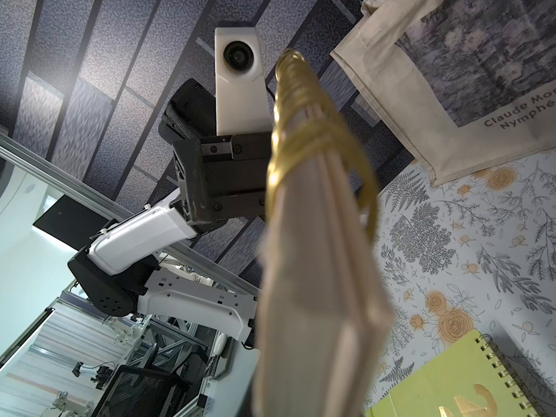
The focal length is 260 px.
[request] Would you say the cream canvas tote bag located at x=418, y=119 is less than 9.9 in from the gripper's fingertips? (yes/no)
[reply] no
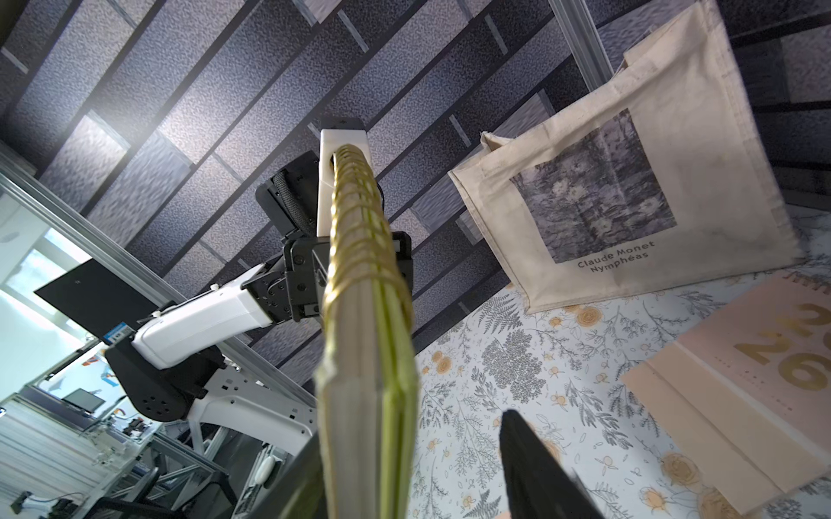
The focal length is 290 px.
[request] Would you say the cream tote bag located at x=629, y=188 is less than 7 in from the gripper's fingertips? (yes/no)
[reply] no
